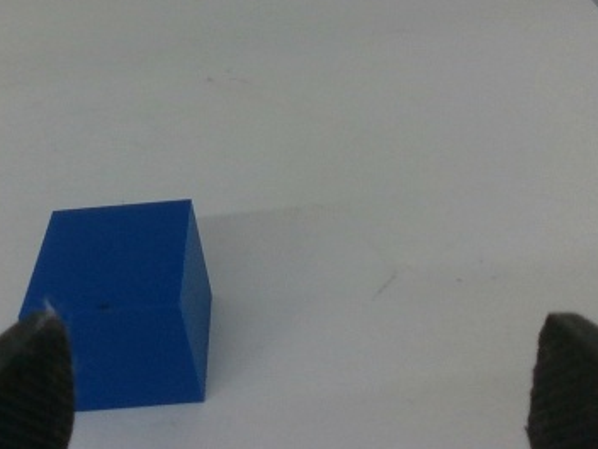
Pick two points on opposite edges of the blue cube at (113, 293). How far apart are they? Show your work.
Actual span ~ 7.1 cm
Edges: (106, 206), (123, 408)
Span in pixels = sqrt((123 - 106)**2 + (408 - 206)**2) = 203 px
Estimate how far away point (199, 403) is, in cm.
27.1
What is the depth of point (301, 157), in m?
0.375
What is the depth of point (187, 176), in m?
0.373
